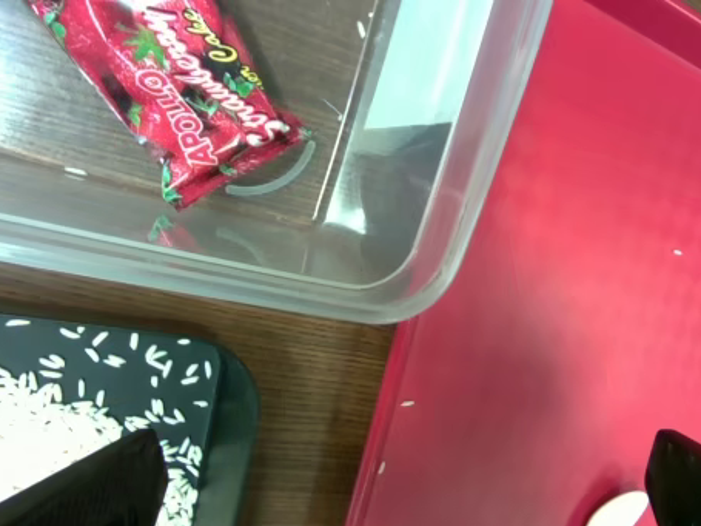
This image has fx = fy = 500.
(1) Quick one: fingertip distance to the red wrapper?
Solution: 134 millimeters.
